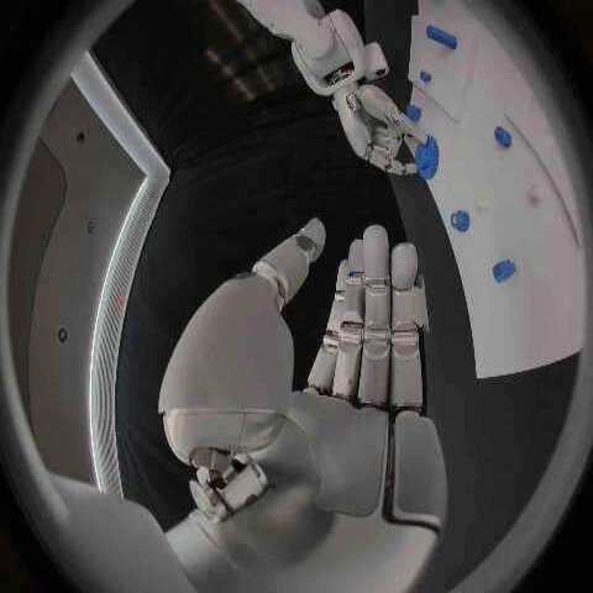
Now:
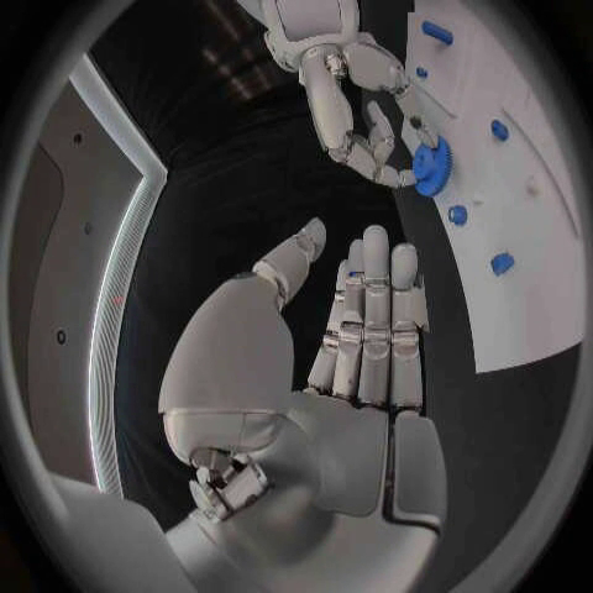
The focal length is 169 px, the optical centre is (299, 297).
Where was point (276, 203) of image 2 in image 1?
[277, 204]
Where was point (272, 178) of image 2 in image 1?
[273, 179]
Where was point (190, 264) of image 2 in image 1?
[192, 265]
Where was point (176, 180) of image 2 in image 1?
[178, 181]
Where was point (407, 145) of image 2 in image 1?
[409, 146]
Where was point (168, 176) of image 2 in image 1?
[171, 176]
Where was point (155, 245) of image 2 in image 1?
[156, 245]
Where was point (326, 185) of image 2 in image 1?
[327, 186]
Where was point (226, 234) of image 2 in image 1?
[227, 234]
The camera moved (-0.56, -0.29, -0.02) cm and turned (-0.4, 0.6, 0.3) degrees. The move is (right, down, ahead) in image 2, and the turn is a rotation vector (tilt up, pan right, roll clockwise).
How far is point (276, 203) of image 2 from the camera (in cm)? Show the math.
In image 1: (277, 204)
Lens distortion: too large to triangulate
Depth by eye ≈ 84.0 cm
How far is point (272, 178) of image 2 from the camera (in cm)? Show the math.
In image 1: (273, 179)
Lens distortion: too large to triangulate
Depth by eye ≈ 90.7 cm
